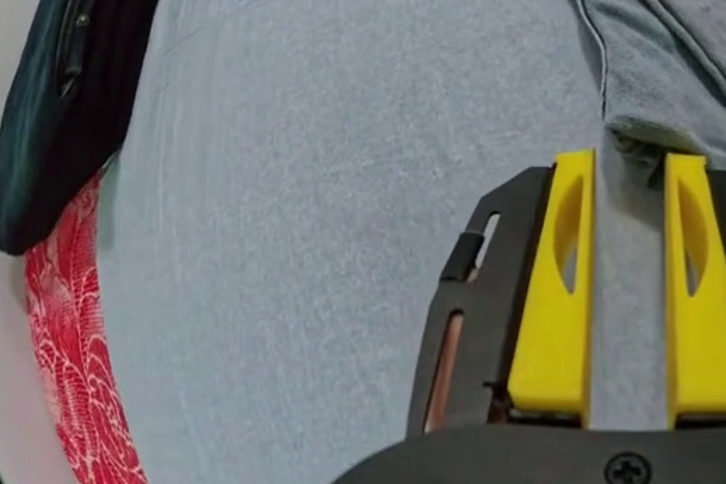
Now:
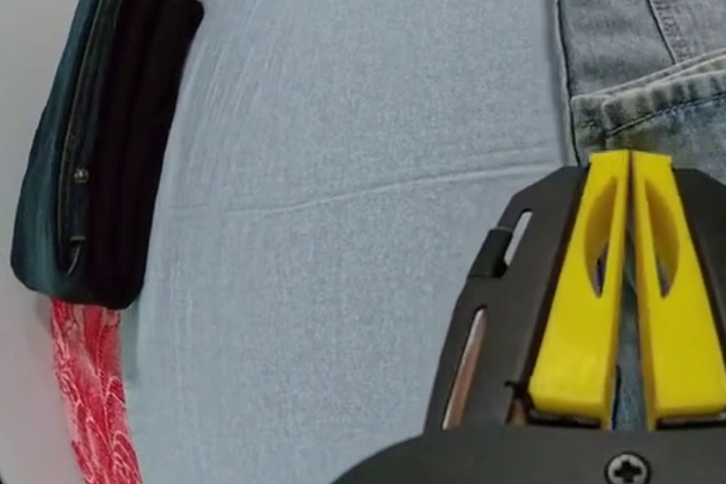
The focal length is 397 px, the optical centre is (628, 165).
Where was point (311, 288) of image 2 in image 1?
[307, 25]
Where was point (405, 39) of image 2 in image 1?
out of view
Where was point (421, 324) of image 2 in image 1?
[410, 8]
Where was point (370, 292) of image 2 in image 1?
[364, 5]
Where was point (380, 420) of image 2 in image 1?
[372, 92]
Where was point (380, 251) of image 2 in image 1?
out of view
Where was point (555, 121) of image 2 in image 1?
out of view
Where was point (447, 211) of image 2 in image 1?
out of view
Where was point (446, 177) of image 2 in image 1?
out of view
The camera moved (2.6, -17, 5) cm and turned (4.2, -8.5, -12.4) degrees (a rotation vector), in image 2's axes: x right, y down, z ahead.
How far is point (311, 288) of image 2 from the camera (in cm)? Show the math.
Match in image 1: (307, 25)
Lens distortion: too large to triangulate
Estimated depth: about 16.4 cm
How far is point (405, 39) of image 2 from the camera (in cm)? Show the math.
Match in image 1: out of view, so can't triangulate
Estimated depth: about 22.4 cm
